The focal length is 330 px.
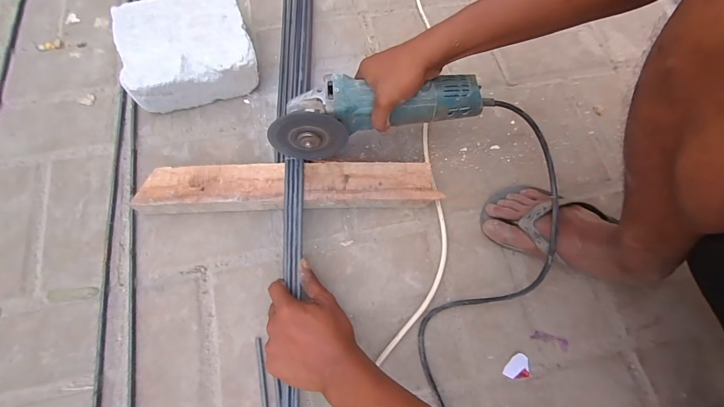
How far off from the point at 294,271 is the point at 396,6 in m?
0.548

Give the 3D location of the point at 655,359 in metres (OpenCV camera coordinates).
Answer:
(0.398, 0.212, 0.450)

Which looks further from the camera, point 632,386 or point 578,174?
point 578,174

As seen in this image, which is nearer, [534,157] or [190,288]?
[190,288]

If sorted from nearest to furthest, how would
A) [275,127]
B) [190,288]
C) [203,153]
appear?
[275,127], [190,288], [203,153]

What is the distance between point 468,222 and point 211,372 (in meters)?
0.404

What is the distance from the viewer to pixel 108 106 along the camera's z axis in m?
0.536

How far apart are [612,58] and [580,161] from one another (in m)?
0.246

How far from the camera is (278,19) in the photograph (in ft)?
2.050

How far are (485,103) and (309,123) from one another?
0.796 ft

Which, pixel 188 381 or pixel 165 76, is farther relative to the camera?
pixel 165 76

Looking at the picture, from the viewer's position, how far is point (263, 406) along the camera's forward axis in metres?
0.407

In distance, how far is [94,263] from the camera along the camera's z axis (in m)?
0.454

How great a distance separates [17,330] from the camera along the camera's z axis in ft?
1.363

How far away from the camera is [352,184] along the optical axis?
46.6 centimetres

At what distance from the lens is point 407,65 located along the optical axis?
0.378m

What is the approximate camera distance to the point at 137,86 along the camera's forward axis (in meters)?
0.470

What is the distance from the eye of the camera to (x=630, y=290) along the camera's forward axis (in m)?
0.480

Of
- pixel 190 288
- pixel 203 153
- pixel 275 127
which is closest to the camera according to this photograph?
pixel 275 127

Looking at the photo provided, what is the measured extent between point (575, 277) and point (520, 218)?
121 millimetres

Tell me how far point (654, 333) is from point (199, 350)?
24.34 inches

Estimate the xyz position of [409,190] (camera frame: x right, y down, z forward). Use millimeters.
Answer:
(67, -19, 470)

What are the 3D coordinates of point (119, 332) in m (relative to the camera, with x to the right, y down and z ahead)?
(-0.309, 0.165, 0.423)
